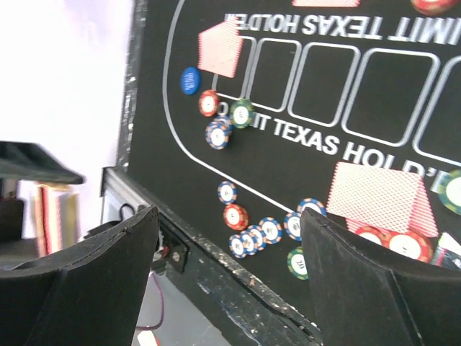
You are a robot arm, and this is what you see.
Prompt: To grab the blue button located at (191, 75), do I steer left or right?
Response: left

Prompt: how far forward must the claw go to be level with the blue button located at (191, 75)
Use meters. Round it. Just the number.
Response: 0.39

